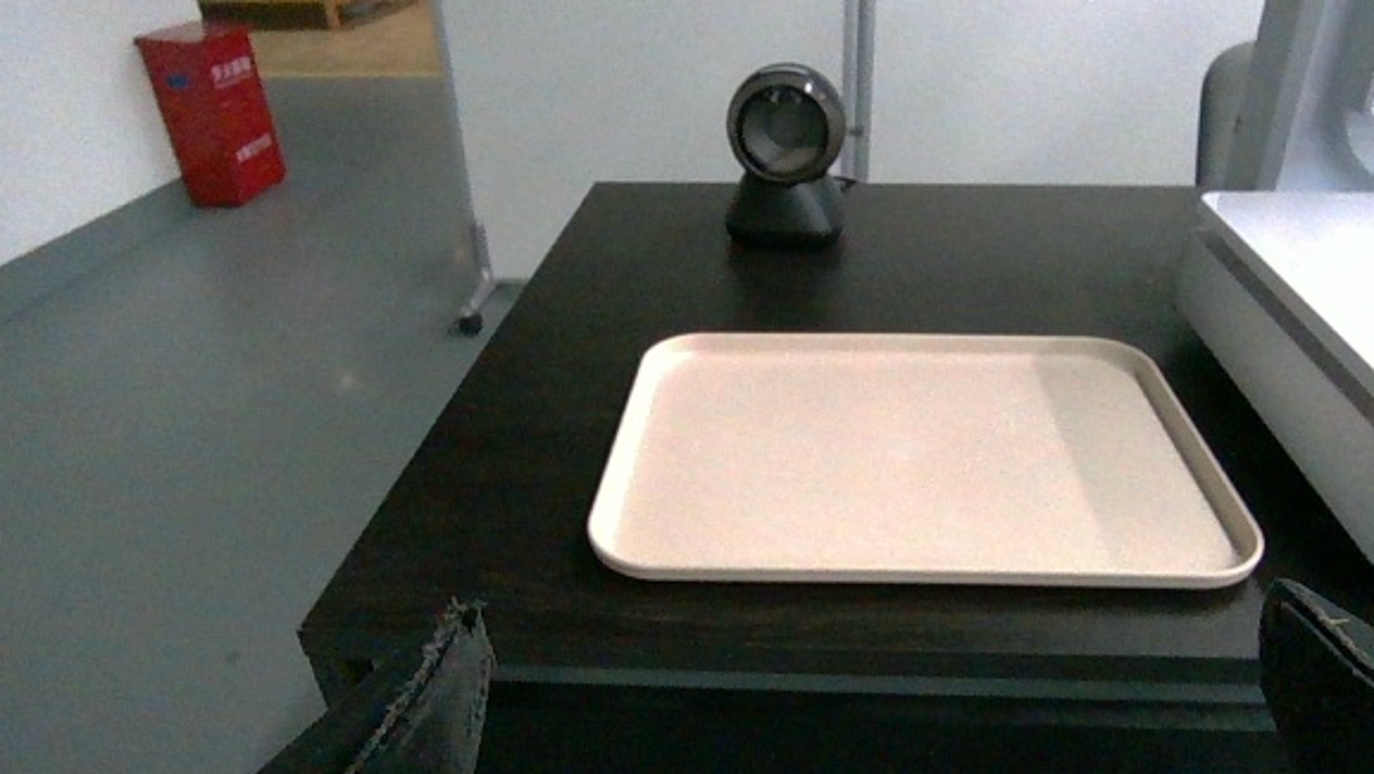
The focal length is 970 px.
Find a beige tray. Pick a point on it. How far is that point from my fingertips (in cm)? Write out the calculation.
Where the fingertips would meet: pixel (868, 617), depth ≈ 10.0 cm
Beige tray: pixel (939, 460), depth ≈ 50.5 cm
Ahead = object depth - fingertip depth = 50.5 - 10.0 = 40.5 cm
Right of the fingertips ≈ 7.2 cm
Down from the fingertips ≈ 0.9 cm
Total distance = √(ahead² + right² + down²) = √(40.5² + 7.2² + 0.9²) = 41.1 cm
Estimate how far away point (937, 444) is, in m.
0.518
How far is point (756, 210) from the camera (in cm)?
76.1
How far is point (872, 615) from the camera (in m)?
0.409
